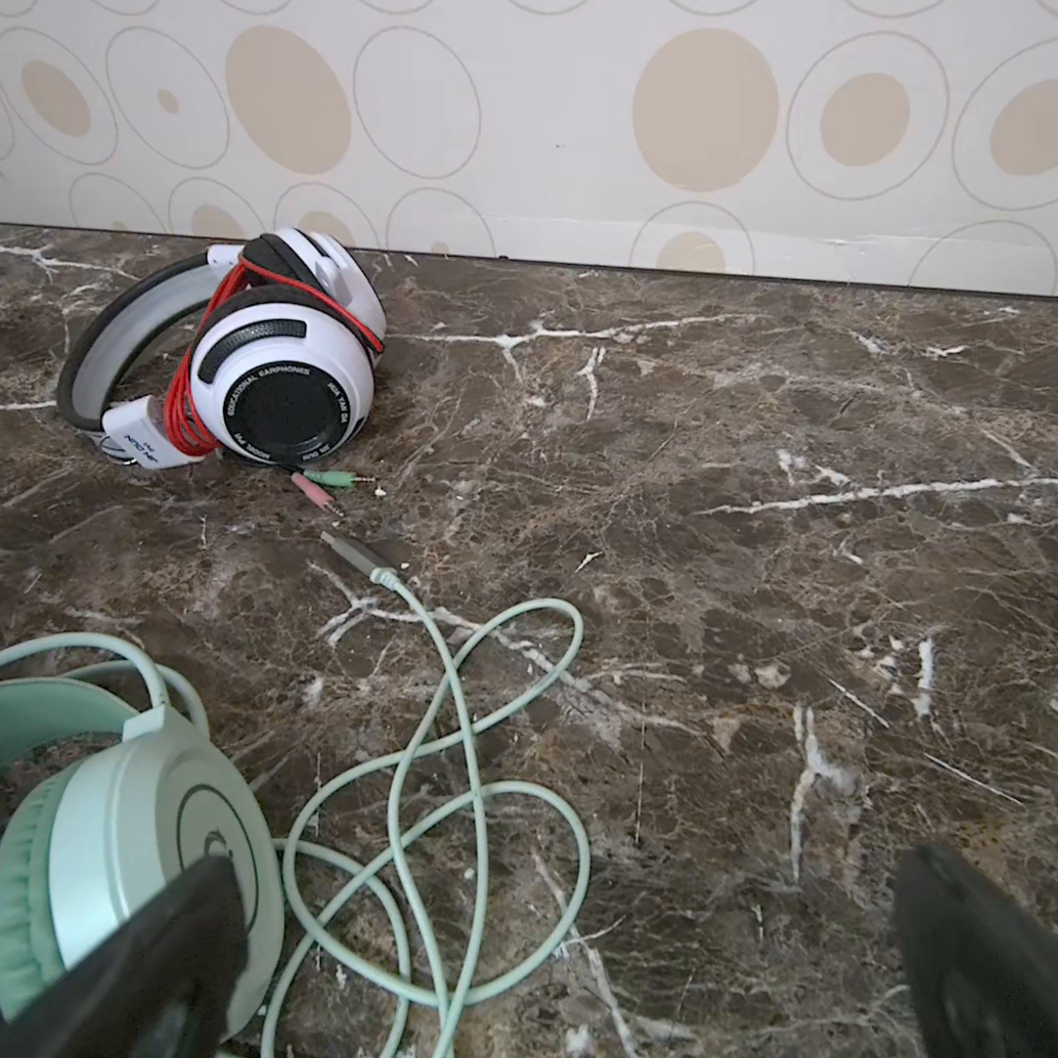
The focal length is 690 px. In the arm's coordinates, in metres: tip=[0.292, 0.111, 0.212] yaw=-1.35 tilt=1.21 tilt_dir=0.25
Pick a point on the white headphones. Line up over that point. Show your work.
White headphones: pixel (272, 385)
Going straight down, the gripper lands at: (610, 1055)
Gap right in the image ≈ -0.170 m
Gap up in the image ≈ 0.267 m
Image right, in the arm's axes = (cos(yaw), sin(yaw)) = (cos(-1.35), sin(-1.35)) = (0.219, -0.976)
Image up, in the arm's axes = (-sin(yaw), cos(yaw)) = (0.976, 0.219)
Move = gap right × image right + gap up × image up = -0.170 × (0.219, -0.976) + 0.267 × (0.976, 0.219) = (0.223, 0.224) m
New position = tip + move = (0.292, 0.111) + (0.223, 0.224) = (0.515, 0.335) m
Distance to move = √(0.223² + 0.224²) = 0.316 m
Lined up before moving (within 0.02 m)? 0.316 ≥ 0.02, so no
